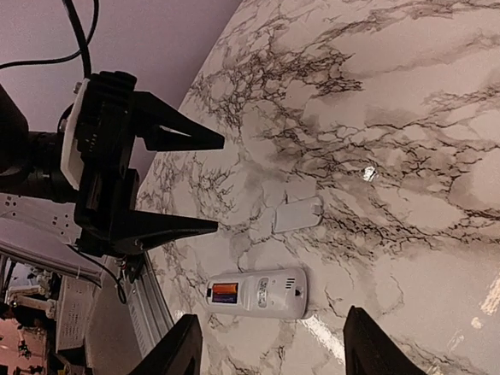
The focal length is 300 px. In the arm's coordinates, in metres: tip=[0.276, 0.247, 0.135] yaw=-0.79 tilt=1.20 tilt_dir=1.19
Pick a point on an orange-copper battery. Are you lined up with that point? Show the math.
Orange-copper battery: at (225, 296)
Spot straight below the gripper: (404, 322)
Error right in the picture: about -0.178 m
Error up in the picture: about 0.042 m
Picture right, in the arm's axes = (cos(yaw), sin(yaw)) = (cos(-0.79), sin(-0.79)) = (0.704, -0.710)
Picture up, in the arm's axes = (-sin(yaw), cos(yaw)) = (0.710, 0.704)
Move = error right * picture right + error up * picture up = -0.178 * (0.704, -0.710) + 0.042 * (0.710, 0.704) = (-0.095, 0.156) m
Goal = tip + move = (0.276, 0.247) + (-0.095, 0.156) = (0.181, 0.403) m
Length of the move = sqrt((-0.095)^2 + 0.156^2) = 0.183 m
Lined up (within 0.02 m)? 0.183 >= 0.02, so no
